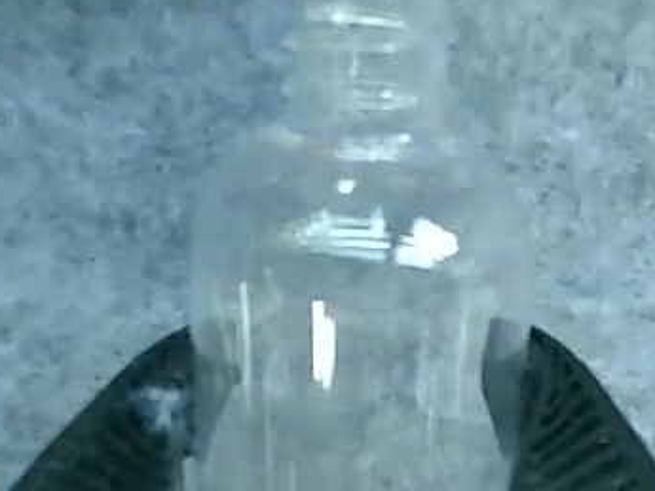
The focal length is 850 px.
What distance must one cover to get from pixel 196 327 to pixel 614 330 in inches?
2.67

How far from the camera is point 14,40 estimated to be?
12.8 cm

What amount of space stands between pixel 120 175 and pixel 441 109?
5.0 centimetres

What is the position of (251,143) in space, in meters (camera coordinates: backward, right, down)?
(-0.128, -0.011, -0.015)

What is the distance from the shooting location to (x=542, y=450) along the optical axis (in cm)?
9.9

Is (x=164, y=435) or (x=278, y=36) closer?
(x=164, y=435)

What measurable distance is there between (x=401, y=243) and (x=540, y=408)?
0.033 metres

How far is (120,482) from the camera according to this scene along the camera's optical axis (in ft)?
0.313

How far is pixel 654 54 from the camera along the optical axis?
12.9 centimetres

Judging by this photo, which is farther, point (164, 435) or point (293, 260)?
point (293, 260)

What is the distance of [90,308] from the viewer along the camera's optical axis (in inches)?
5.45

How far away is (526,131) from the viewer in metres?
0.132

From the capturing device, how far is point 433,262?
127mm

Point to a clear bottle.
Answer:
(354, 247)

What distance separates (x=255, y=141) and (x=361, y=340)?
1.33 inches

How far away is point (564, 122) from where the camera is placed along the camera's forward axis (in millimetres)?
131

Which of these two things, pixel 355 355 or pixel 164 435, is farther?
pixel 355 355

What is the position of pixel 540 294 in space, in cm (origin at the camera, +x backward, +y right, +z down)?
(-13.8, 3.5, 0.8)
